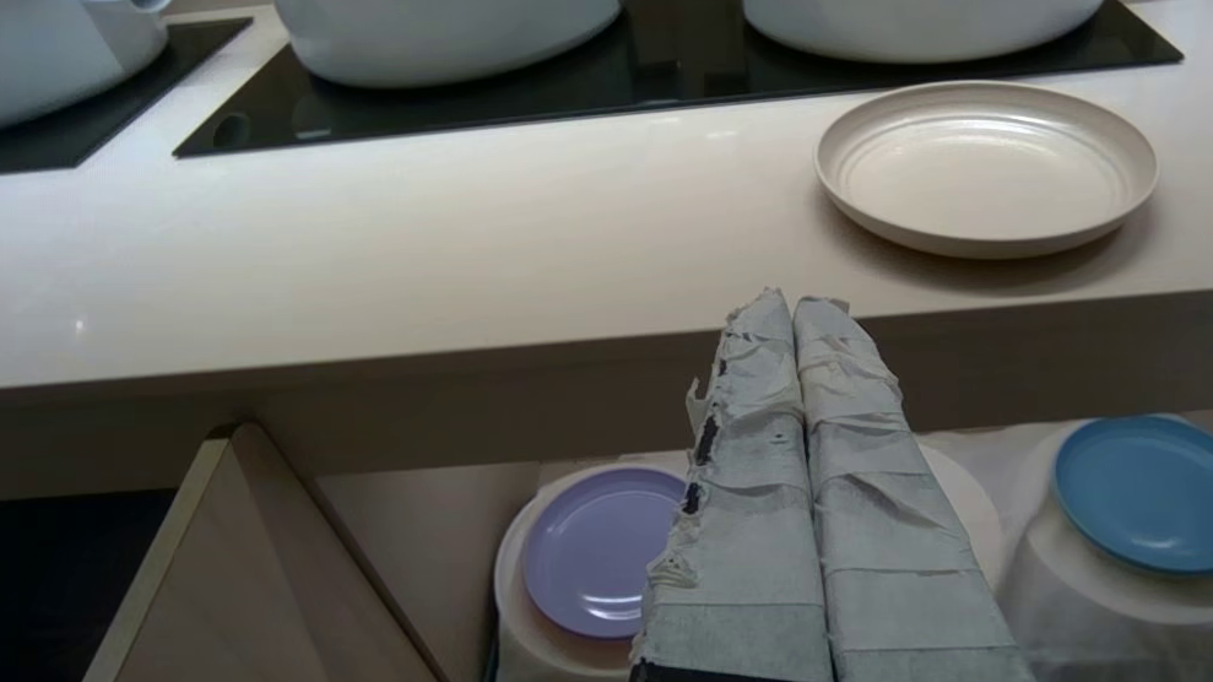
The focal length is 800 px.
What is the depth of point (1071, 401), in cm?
46.2
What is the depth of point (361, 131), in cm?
64.5
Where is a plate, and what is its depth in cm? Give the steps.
Pixel: (983, 169)
Edges: (817, 169), (1157, 169)
Size in the image = 1157 − 817 = 340 px
True size ≈ 19.9 cm
Distance from the camera = focal length × true size / size in the image = 800 × 19.9 / 340 = 46.8 cm
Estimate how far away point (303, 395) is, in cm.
44.3
